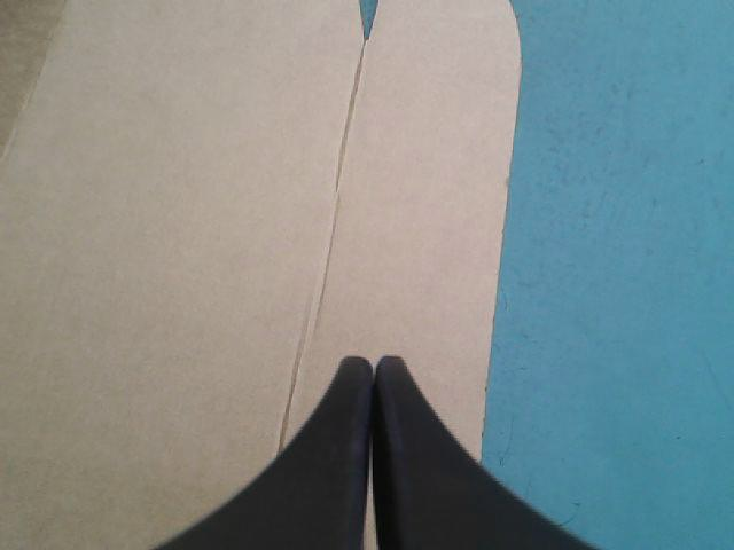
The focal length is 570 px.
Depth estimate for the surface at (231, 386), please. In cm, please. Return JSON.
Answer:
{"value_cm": 29.7}
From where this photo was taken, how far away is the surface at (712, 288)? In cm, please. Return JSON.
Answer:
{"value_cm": 32.7}
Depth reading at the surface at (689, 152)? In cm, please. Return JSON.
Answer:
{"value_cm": 35.2}
